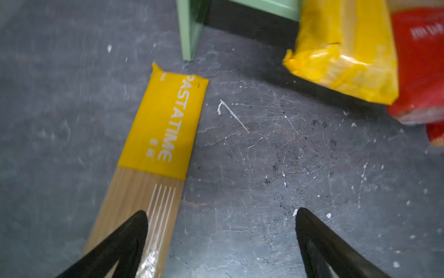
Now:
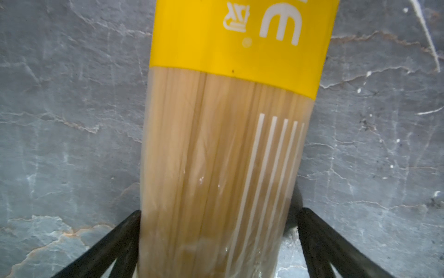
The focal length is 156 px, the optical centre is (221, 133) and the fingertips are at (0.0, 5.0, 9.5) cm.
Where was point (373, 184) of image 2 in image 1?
[241, 178]
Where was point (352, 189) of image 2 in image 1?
[233, 183]
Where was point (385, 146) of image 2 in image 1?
[240, 162]
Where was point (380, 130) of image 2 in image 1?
[236, 156]
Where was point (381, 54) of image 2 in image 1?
[227, 130]
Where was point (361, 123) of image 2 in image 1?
[228, 155]
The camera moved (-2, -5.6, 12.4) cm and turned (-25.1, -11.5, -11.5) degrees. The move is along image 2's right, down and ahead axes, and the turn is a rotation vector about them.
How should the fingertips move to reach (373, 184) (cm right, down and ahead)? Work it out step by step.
In image 1: (241, 178)
Lens distortion: small
Without the rotation = (241, 178) rotated by (25.1, 11.5, 11.5) degrees = (270, 115)
Parallax in x = 270 − 373 = -103 px
Pixels from centre = 270 − 221 = 49 px
Depth = (focal length × move right − pixels from centre × move ahead) ÷ parallax = (156 × (-2) − 49 × 12.4) ÷ (-103) = (-312 − 607.6) ÷ (-103) = -919.6 ÷ (-103) = 8.9 cm
Right of the camera ≈ 8.8 cm
Down from the camera ≈ 2.8 cm
From the fingertips = (right, down, depth) − fingertips = (8.8, 2.8, 8.9) − (0.0, 5.0, 9.5) = (8.8, -2.2, -0.6) cm
Between the fingers? no
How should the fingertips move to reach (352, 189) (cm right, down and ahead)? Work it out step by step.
In image 1: (233, 183)
Lens distortion: small
Without the rotation = (233, 183) rotated by (25.1, 11.5, 11.5) degrees = (261, 118)
Parallax in x = 261 − 352 = -91 px
Pixels from centre = 261 − 221 = 40 px
Depth = (focal length × move right − pixels from centre × move ahead) ÷ parallax = (156 × (-2) − 40 × 12.4) ÷ (-91) = (-312 − 496) ÷ (-91) = -808 ÷ (-91) = 8.9 cm
Right of the camera ≈ 7.5 cm
Down from the camera ≈ 3.0 cm
From the fingertips = (right, down, depth) − fingertips = (7.5, 3.0, 8.9) − (0.0, 5.0, 9.5) = (7.5, -2.0, -0.6) cm
Between the fingers? no
